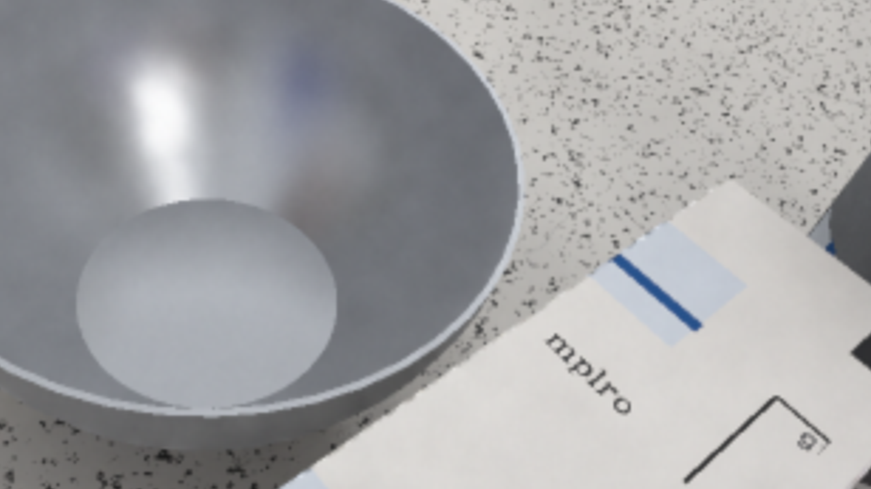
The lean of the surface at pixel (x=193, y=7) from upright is 17 deg.
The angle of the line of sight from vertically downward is 41 deg.
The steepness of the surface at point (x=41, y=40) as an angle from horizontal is 73 deg.
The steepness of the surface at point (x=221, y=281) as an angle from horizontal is 0 deg.
